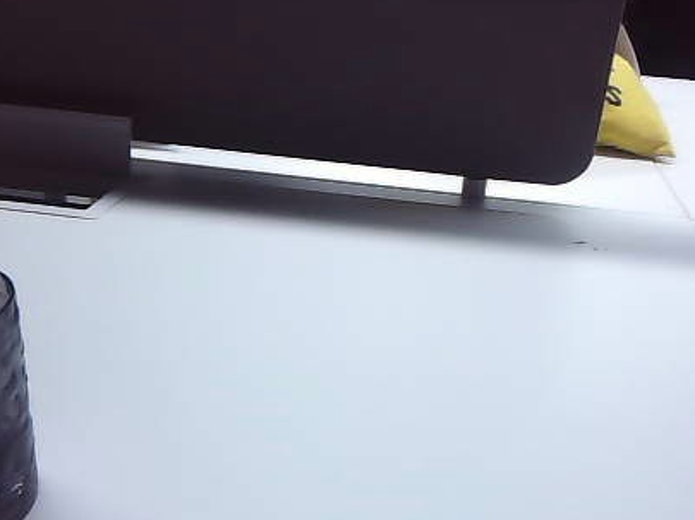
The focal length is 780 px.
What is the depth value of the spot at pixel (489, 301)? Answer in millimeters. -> 548 mm.
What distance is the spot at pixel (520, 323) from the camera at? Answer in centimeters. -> 51.7 cm.
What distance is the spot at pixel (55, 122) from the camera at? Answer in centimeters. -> 73.1 cm.
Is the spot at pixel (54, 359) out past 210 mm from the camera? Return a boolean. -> True
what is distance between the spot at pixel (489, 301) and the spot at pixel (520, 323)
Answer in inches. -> 1.4 in.
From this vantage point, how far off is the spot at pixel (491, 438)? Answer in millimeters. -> 399 mm.
